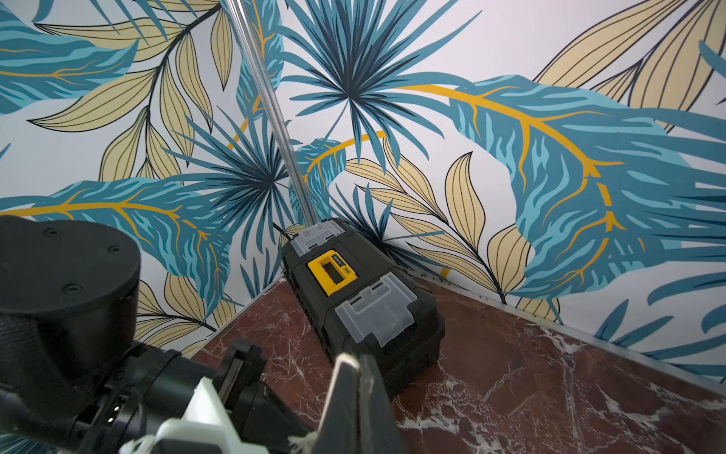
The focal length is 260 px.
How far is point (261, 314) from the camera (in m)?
0.747
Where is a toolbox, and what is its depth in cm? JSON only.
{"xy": [369, 309], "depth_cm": 44.8}
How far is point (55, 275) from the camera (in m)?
0.114
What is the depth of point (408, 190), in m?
0.640
